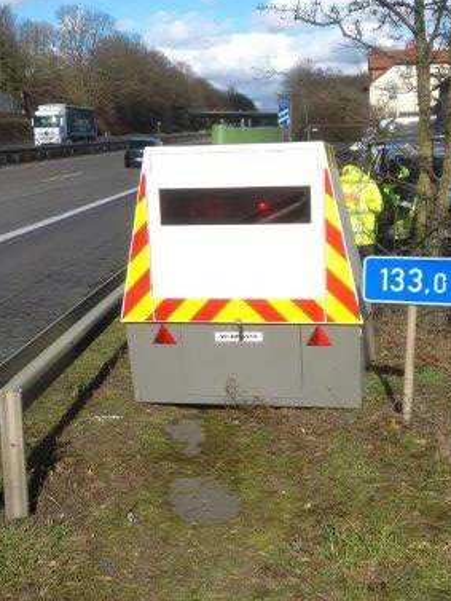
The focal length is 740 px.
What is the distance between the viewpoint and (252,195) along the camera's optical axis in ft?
16.6

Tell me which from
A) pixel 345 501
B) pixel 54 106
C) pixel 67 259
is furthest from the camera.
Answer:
pixel 54 106

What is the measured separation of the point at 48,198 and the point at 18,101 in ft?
197

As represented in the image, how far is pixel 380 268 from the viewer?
5.29 metres

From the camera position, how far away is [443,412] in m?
5.57

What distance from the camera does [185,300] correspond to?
520 centimetres

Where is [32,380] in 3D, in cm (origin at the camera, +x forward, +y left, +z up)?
(455, 118, -49)

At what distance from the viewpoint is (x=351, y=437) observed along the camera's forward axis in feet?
16.7

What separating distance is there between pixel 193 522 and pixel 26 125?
71242mm

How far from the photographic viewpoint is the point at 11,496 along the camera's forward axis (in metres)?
4.03

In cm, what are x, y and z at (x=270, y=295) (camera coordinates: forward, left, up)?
(507, -30, 3)

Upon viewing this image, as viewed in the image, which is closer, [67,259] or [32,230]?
[67,259]

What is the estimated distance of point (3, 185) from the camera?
86.7 feet

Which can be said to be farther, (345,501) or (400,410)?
(400,410)

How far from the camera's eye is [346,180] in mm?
9217

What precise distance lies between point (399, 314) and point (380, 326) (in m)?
0.67

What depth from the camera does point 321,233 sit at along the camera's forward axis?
16.4 ft

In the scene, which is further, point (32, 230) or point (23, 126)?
point (23, 126)

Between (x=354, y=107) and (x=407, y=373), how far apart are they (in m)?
4.86

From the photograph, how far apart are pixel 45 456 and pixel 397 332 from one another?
14.2ft

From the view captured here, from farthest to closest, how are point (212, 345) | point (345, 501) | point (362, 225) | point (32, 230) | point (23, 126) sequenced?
1. point (23, 126)
2. point (32, 230)
3. point (362, 225)
4. point (212, 345)
5. point (345, 501)

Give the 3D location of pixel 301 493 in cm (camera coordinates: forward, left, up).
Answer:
(437, -45, -113)

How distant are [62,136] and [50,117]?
1784 millimetres
